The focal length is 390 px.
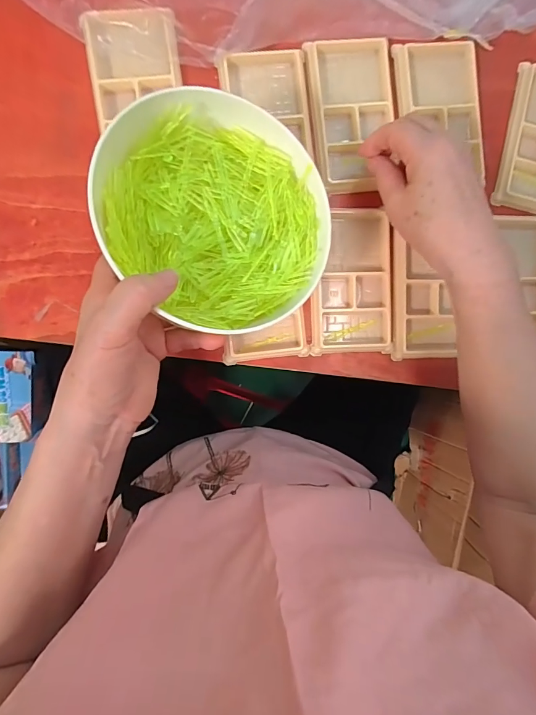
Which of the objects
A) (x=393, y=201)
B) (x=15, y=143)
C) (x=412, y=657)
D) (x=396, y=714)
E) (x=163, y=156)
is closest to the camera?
(x=396, y=714)

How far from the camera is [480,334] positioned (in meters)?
0.290

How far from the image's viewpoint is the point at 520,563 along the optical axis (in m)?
0.273

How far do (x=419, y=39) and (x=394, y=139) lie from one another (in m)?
0.145

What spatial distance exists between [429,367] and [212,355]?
21.2 cm

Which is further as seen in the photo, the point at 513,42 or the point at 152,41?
the point at 513,42

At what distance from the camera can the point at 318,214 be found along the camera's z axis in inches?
11.56

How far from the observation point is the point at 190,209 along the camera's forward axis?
0.936 ft

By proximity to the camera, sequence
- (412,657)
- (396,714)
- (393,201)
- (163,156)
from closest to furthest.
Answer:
1. (396,714)
2. (412,657)
3. (163,156)
4. (393,201)

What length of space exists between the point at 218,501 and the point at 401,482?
34.48 inches

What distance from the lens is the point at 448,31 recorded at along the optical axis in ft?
1.128

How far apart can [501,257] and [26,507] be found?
0.370m

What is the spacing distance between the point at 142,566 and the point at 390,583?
0.154 metres

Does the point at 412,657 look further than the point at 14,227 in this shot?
No

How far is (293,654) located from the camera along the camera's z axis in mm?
182

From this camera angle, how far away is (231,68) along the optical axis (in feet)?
1.165

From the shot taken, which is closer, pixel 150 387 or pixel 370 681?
pixel 370 681

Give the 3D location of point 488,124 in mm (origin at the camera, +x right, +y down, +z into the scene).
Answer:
(221, -234, 386)

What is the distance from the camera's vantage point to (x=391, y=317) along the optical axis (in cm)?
37.6

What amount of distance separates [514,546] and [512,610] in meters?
0.078

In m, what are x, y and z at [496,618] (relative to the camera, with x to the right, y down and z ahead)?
(0.127, 0.145, 0.213)

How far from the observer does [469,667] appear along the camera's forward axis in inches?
7.62

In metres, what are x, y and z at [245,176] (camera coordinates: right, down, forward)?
(-0.017, -0.137, 0.293)
